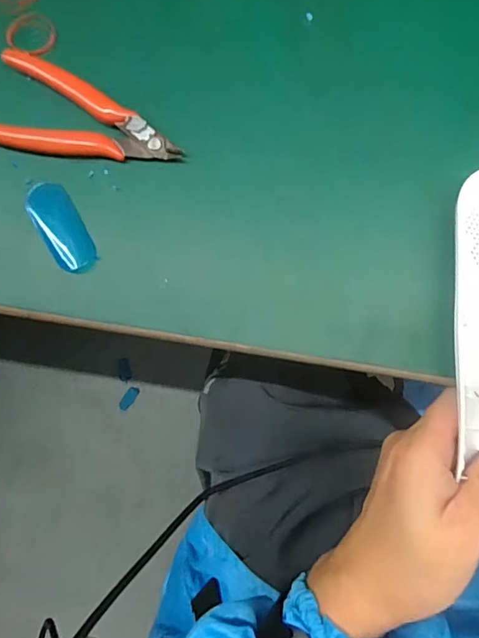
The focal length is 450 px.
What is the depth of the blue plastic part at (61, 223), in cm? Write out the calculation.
Endpoints: (36, 184), (87, 271)
True size ≈ 5.9 cm
Apparent size = √((87 − 36)² + (271 − 184)²) = 101 px
Depth = focal length × true size / apparent size = 450 × 5.9 / 101 = 26.3 cm
